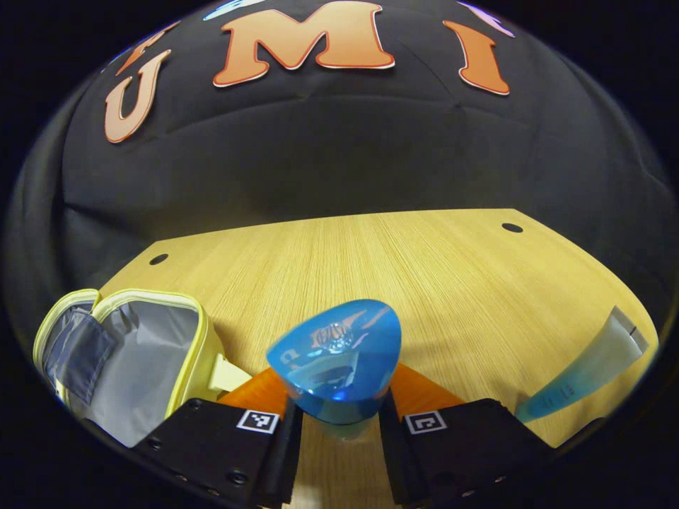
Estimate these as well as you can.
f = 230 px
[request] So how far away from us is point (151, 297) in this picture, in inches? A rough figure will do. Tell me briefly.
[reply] Relative to the camera, point (151, 297) sits at a depth of 8 in.
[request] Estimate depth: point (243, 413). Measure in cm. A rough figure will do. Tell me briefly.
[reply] From the viewpoint of this photo, point (243, 413) is 6 cm away.
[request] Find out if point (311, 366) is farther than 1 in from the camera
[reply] Yes.
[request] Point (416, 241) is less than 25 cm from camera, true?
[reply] No.
